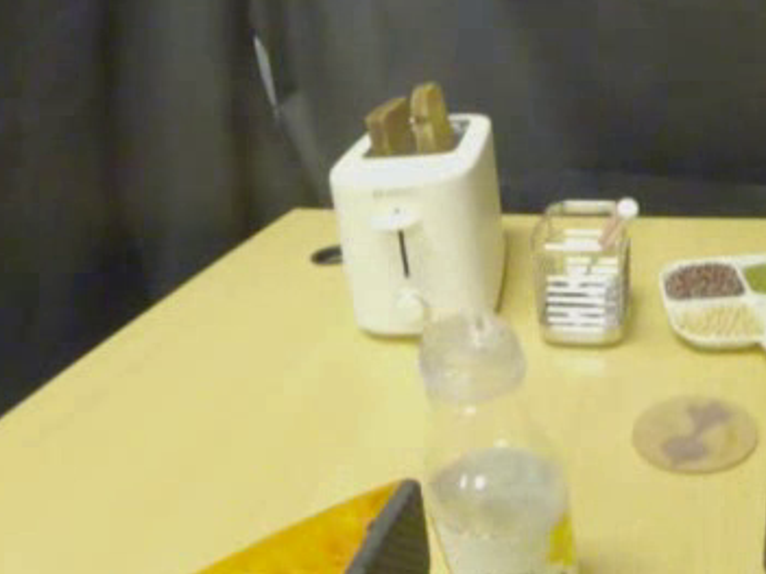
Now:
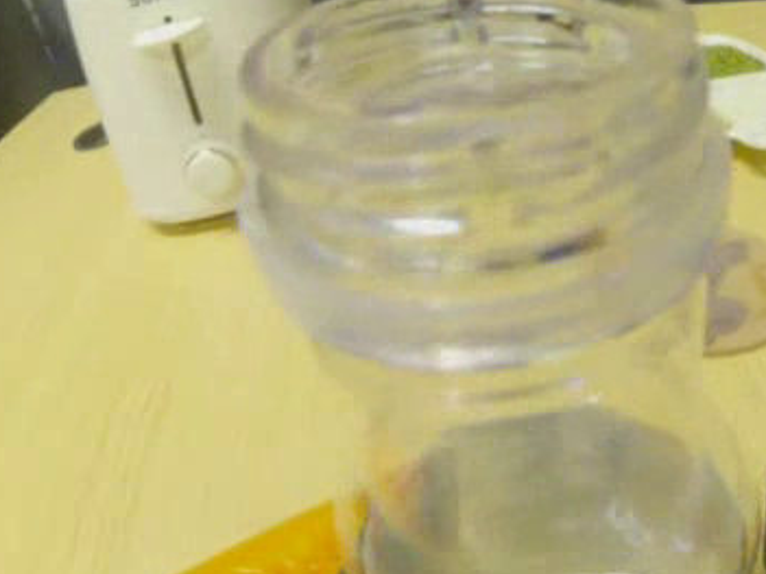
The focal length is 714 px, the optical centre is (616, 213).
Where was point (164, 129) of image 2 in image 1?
[384, 272]
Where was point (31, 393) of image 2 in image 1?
[250, 415]
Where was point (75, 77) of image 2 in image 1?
[319, 204]
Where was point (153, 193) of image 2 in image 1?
[369, 310]
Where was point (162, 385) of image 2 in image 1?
[341, 427]
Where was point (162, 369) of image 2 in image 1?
[344, 419]
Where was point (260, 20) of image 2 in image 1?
[449, 222]
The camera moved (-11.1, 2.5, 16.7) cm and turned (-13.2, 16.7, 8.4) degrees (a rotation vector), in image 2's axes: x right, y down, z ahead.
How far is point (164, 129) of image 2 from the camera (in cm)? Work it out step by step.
In image 1: (384, 272)
Lens distortion: too large to triangulate
Depth by eye ≈ 29.5 cm
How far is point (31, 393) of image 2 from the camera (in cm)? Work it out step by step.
In image 1: (250, 415)
Lens distortion: too large to triangulate
Depth by eye ≈ 23.7 cm
